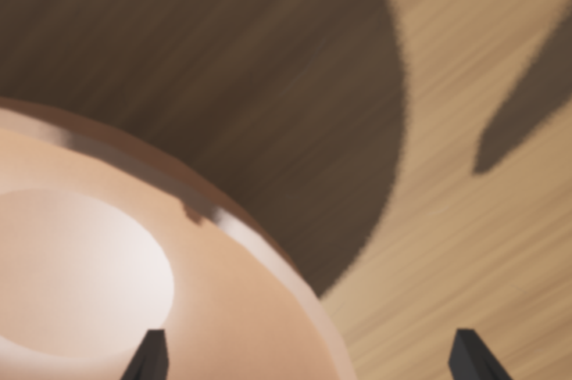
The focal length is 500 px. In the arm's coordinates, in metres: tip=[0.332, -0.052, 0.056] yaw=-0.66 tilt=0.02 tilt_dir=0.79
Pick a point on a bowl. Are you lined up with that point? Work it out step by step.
Bowl: pixel (92, 272)
Going straight down, the gripper lands at: (307, 328)
Offset right in the image ≈ -0.059 m
Offset up in the image ≈ -0.006 m (as if seen from straight overhead; perspective puts the point's pixel above the landing spot)
Image right, in the arm's axes = (cos(yaw), sin(yaw)) = (cos(-0.66), sin(-0.66)) = (0.790, -0.613)
Image up, in the arm's axes = (-sin(yaw), cos(yaw)) = (0.613, 0.790)
Move = offset right · image right + offset up · image up = -0.059 · (0.790, -0.613) + (-0.006) · (0.613, 0.790) = (-0.050, 0.031) m
New position = tip + move = (0.332, -0.052) + (-0.050, 0.031) = (0.282, -0.021) m
Length of the move = √((-0.050)² + 0.031²) = 0.059 m
Lined up (within 0.02 m)? 0.059 ≥ 0.02, so no
